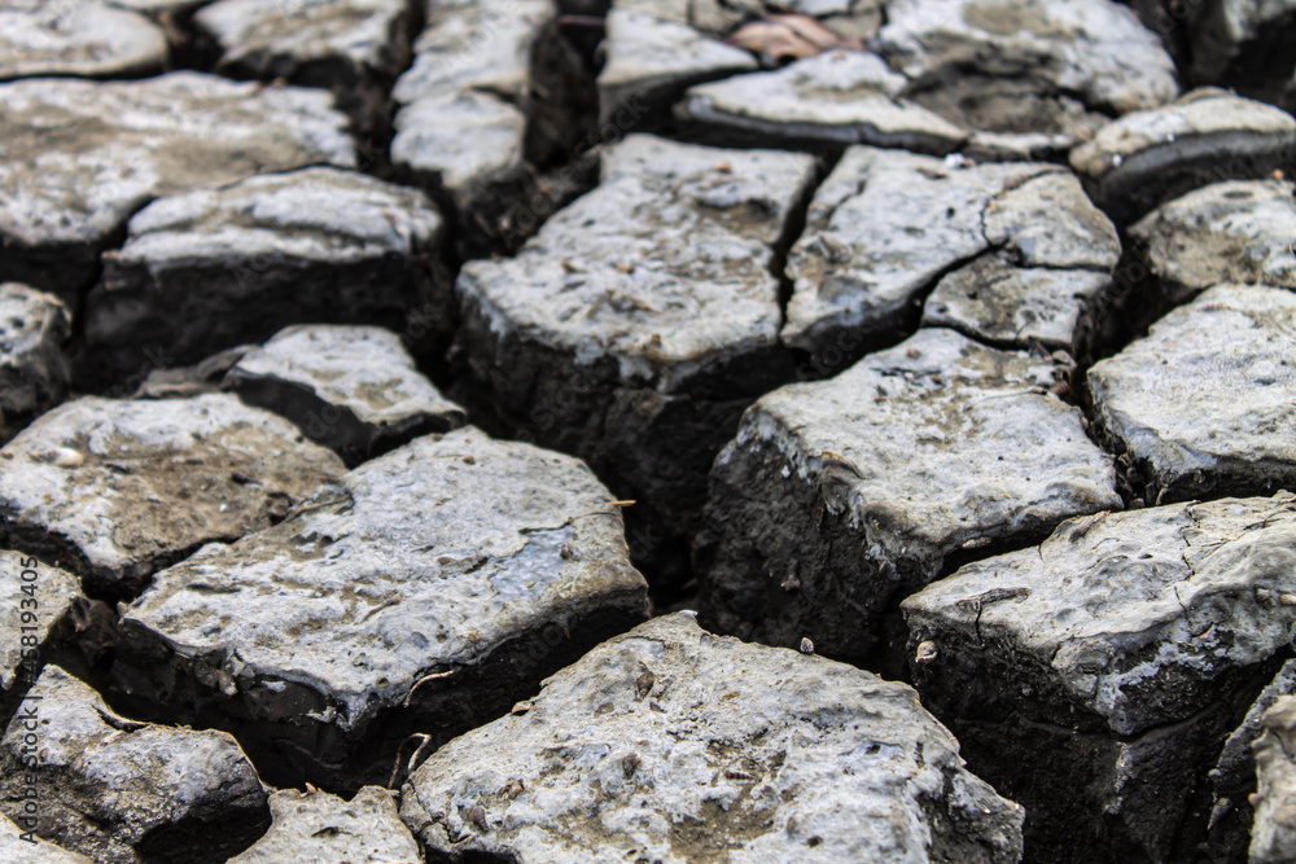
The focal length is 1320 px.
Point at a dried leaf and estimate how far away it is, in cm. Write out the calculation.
Pixel: (788, 39)
Edges: (726, 39), (862, 44)
Apparent size = √((862 − 726)² + (44 − 39)²) = 136 px
True size ≈ 7.0 cm
Distance from the camera = focal length × true size ÷ apparent size = 1320 × 7.0 ÷ 136 = 67.9 cm
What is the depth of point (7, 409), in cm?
51.8
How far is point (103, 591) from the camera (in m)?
0.437
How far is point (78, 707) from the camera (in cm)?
39.9
